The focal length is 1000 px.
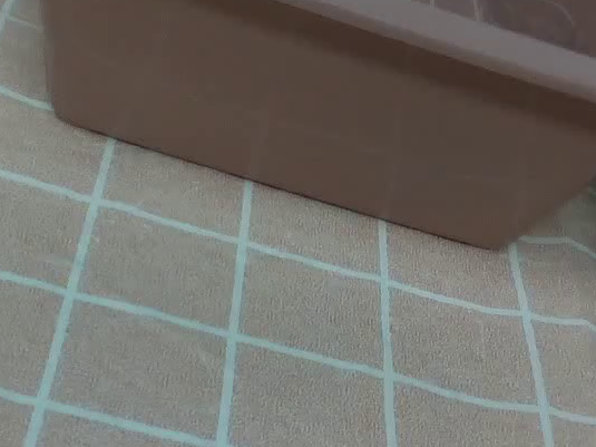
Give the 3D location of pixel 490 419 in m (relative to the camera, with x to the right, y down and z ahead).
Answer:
(0.056, 0.057, 0.297)

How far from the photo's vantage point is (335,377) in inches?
11.34

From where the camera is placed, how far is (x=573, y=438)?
0.993 feet

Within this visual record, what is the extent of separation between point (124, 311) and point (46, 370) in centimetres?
3.2

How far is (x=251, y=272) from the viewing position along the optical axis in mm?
307

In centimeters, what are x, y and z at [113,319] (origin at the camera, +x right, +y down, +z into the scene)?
(-5.1, 2.7, 27.5)

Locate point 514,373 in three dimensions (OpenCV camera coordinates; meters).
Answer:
(0.066, 0.046, 0.315)

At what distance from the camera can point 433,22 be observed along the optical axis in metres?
0.267

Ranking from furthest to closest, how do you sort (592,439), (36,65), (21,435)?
(36,65), (592,439), (21,435)

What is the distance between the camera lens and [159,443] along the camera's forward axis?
9.87 inches

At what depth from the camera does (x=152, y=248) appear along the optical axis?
30.1 centimetres

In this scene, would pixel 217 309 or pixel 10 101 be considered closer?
pixel 217 309

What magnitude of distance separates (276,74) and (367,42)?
0.095 ft

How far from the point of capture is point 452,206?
0.334 metres

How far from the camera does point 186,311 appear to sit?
0.287 meters

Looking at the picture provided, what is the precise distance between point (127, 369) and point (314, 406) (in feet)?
0.174

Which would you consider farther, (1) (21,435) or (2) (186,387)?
(2) (186,387)

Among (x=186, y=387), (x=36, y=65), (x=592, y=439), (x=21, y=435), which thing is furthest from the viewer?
(x=36, y=65)

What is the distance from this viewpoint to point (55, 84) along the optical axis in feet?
1.018

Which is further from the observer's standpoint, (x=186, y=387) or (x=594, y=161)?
(x=594, y=161)

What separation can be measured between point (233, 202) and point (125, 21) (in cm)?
7.3

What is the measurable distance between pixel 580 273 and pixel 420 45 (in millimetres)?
133

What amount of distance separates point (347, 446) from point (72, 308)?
0.084m
